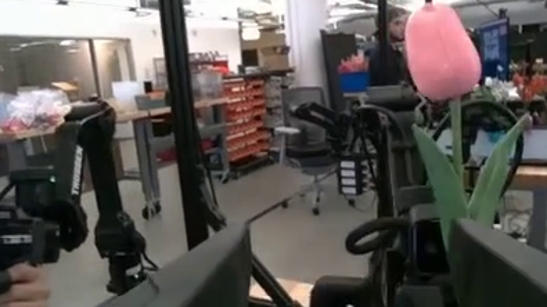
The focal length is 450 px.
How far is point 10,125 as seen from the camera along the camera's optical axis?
9.990ft

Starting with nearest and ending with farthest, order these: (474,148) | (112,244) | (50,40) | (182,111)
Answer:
(182,111) < (112,244) < (474,148) < (50,40)

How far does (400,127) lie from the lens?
0.51 meters

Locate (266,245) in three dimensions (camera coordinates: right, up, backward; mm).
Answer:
(-47, -703, -3410)

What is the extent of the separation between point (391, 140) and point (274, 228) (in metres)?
3.27

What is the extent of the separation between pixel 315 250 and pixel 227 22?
3.02 meters

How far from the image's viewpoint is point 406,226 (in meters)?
0.37

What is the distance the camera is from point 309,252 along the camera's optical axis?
3.21m

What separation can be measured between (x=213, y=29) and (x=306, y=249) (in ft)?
9.58

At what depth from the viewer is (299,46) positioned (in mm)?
5082

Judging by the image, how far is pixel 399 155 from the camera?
488mm

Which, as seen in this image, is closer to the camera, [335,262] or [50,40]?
[335,262]

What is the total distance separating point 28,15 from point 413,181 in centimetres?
520.5

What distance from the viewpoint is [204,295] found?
0.07 metres

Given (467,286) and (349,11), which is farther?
(349,11)

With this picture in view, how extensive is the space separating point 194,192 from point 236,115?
4263 millimetres

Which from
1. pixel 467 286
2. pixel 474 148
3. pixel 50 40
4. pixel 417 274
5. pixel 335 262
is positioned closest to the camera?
pixel 467 286

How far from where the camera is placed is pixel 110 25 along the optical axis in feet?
16.52

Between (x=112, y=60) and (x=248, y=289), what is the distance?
17.644 feet

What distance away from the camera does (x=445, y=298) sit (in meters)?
0.30

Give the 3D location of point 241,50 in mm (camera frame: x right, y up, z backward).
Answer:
(-355, 1185, -5203)

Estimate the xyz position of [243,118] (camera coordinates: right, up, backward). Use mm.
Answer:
(-335, 400, -5127)

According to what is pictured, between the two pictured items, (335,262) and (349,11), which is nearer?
(335,262)
